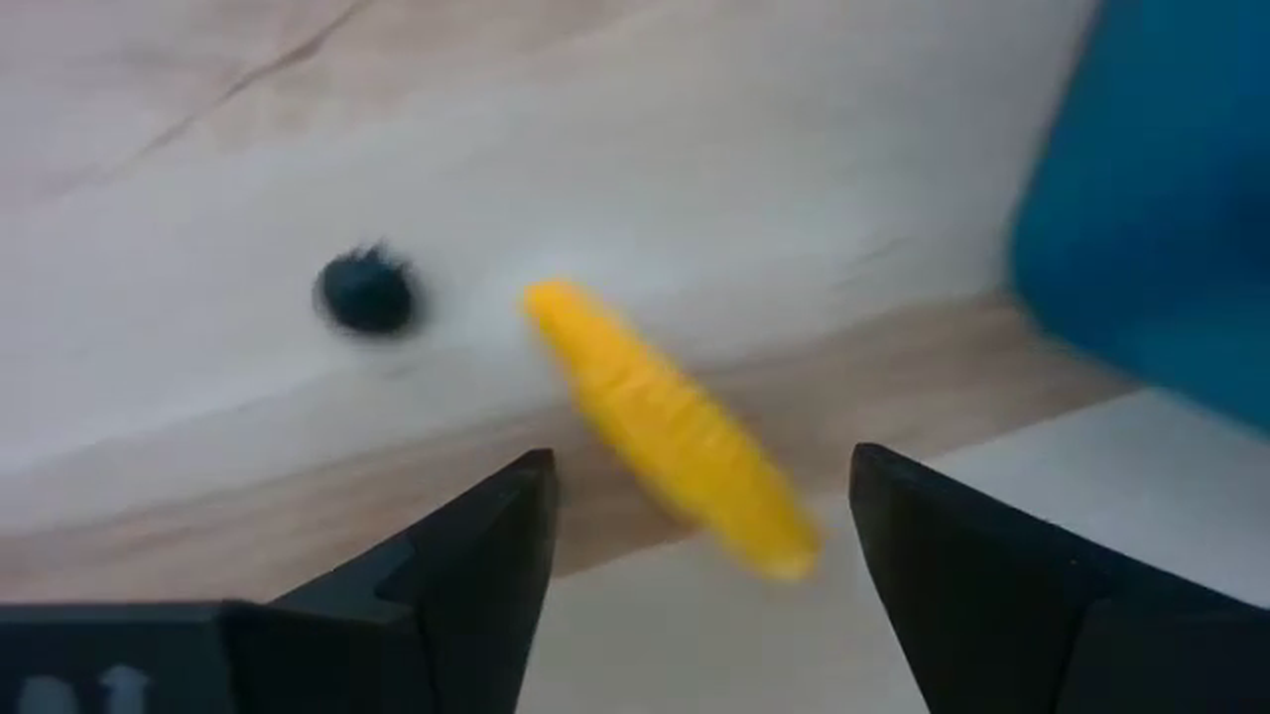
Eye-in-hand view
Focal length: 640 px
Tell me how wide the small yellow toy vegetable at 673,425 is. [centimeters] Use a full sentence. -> Side to side, the width of the small yellow toy vegetable at 673,425 is about 1.7 cm.
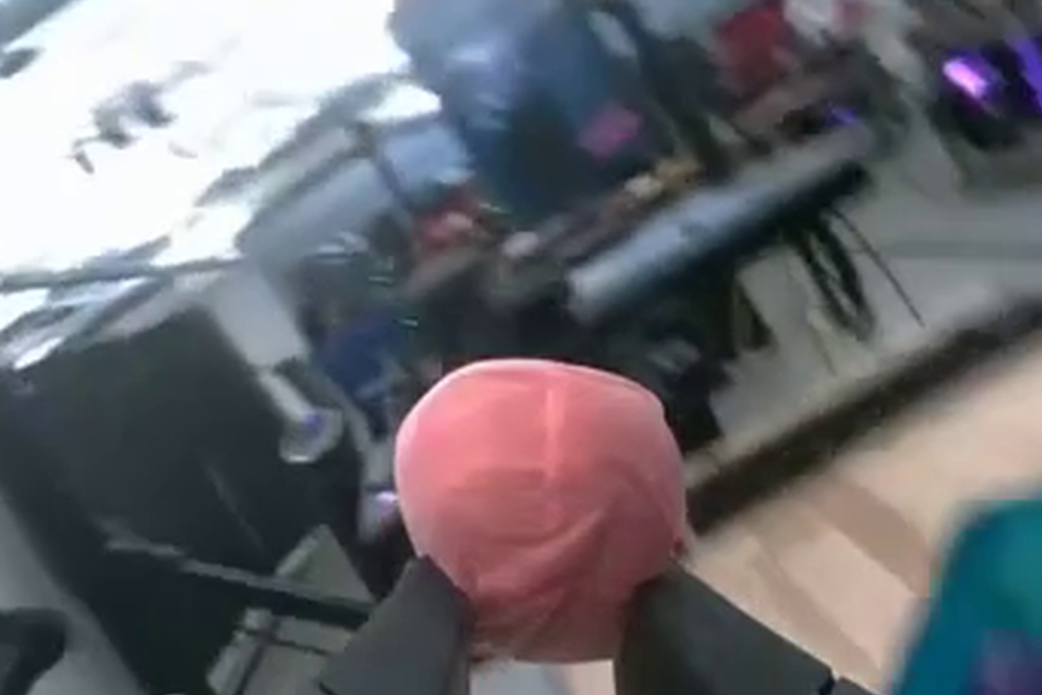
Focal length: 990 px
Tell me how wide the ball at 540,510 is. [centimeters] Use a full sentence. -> Side to side, the width of the ball at 540,510 is about 3.0 cm.
